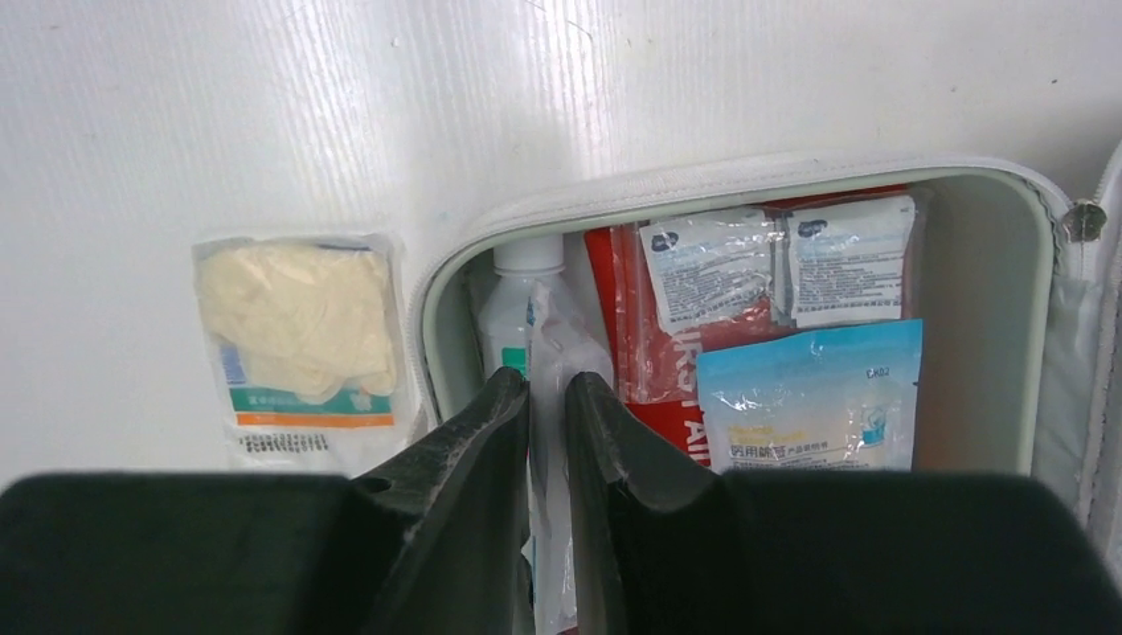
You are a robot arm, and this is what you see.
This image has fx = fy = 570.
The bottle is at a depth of 22.4 cm.
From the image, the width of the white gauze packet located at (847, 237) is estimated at 4.4 cm.
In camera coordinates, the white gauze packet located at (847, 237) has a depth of 22.3 cm.
